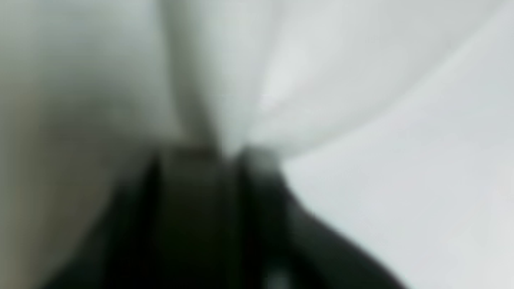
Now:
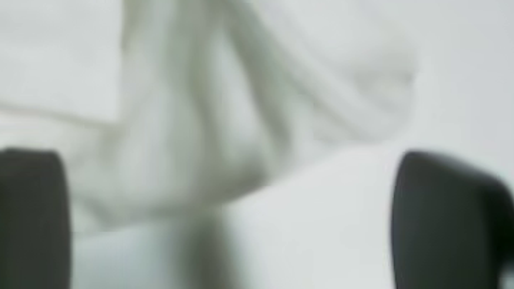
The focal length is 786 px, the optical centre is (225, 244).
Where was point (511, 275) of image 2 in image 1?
on the gripper
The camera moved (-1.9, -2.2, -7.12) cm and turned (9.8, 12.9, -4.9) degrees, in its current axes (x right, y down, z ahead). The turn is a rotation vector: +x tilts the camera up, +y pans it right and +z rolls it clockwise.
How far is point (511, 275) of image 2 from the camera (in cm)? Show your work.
Match in image 1: it moves with the camera, so can't triangulate
Depth: about 8.1 cm
